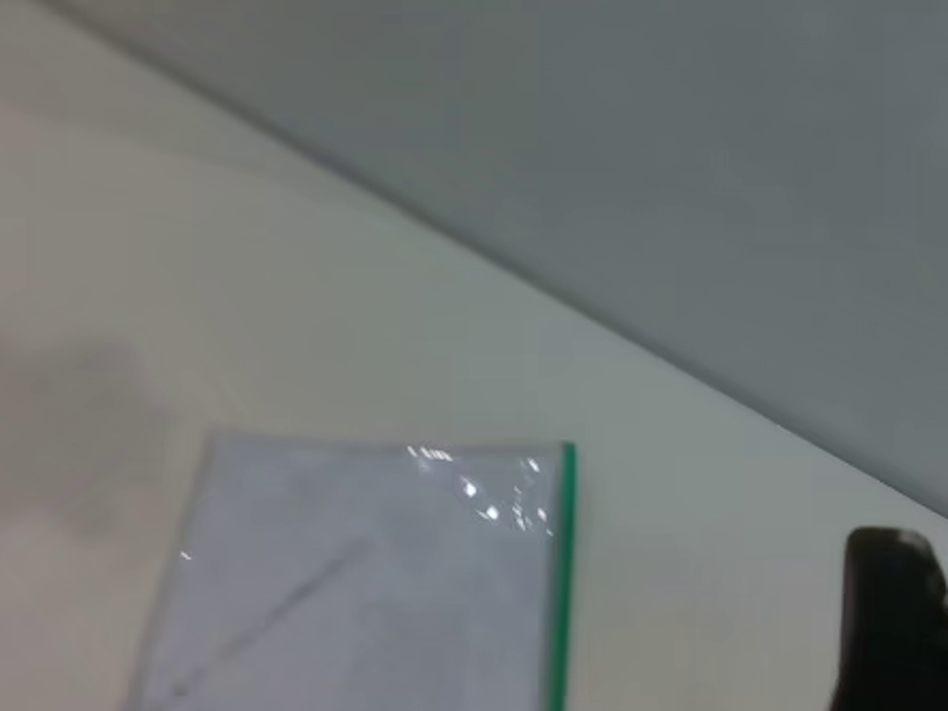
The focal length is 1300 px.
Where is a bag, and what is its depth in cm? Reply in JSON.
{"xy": [357, 615], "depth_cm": 75.6}
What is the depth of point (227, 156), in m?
1.008
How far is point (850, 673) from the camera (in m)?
0.098
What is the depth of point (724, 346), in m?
0.867
